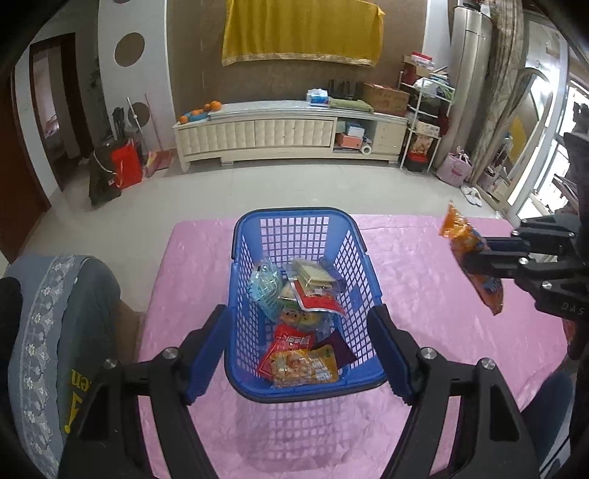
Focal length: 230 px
<question>Tell me the distance from the viewpoint to the blue plastic basket at (298,225). Measure in mm.</question>
<answer>About 353 mm.</answer>
<question>At what distance from the camera does the red-orange pack at (292,339) appear? Measure in mm.</question>
<answer>About 303 mm.</answer>
<question>Looking at this photo, is the pink tablecloth at (423,287) or the white sideboard at (287,135) farther from where the picture was taken?</question>
<answer>The white sideboard.</answer>
<question>quick q: the surface at (311,55) under 2200 mm from the cam?</question>
<answer>Yep.</answer>
<question>Could you figure out which of the surface at (245,88) and the surface at (316,390) is farther away?</question>
<answer>The surface at (245,88).</answer>
<question>Please report the distance between the lens and the tiled floor at (258,188). Measure in mm.</question>
<answer>About 1317 mm.</answer>
<question>If I drew a straight line from the metal shelf rack at (423,122) to the red-orange pack at (292,339), how long would it be? Measure in mm.</question>
<answer>About 1769 mm.</answer>
